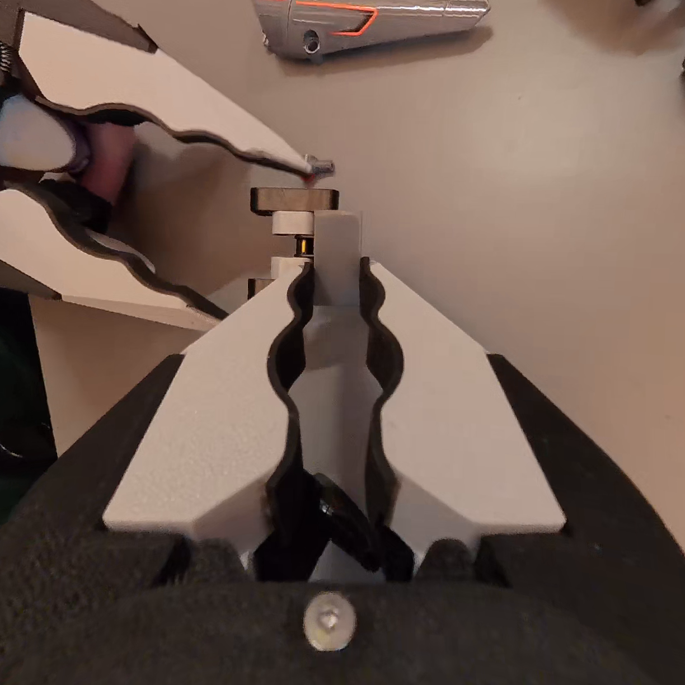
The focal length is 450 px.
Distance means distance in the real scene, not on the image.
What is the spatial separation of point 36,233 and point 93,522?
132 mm

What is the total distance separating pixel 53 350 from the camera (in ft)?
0.846

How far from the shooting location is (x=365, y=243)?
0.185 m

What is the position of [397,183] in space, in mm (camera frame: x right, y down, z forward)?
(23, -67, 182)

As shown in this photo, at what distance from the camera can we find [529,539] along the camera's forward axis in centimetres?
6.4

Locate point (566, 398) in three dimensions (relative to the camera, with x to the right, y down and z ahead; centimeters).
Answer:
(7.3, 1.7, 15.1)

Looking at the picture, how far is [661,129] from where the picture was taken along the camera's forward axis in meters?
0.146

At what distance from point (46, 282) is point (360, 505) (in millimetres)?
141

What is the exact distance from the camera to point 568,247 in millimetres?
154

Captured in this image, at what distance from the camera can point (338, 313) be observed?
7.36 inches

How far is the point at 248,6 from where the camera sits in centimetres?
22.4

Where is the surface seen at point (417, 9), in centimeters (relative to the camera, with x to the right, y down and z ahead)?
(3.0, -13.4, 17.0)

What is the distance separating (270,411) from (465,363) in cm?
4.0

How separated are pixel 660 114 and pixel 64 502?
194 mm

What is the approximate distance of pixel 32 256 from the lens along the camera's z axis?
0.155 meters

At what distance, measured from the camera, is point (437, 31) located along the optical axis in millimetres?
170
